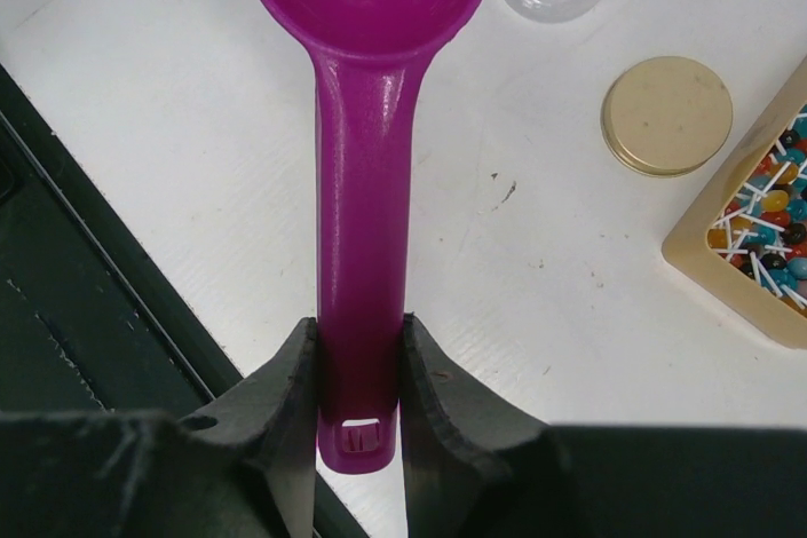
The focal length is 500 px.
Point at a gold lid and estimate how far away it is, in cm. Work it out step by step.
Pixel: (666, 111)
Endpoints: (615, 155), (718, 77)
Span in pixels = √((718 − 615)² + (155 − 77)²) = 129 px
Physical span ≈ 8.5 cm
Distance = focal length × physical span ÷ span in pixels = 500 × 8.5 ÷ 129 = 32.9 cm
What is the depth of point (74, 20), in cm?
39.4
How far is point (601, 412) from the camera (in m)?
0.331
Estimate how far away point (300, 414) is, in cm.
8.9
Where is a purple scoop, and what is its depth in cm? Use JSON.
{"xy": [373, 33], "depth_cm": 10.1}
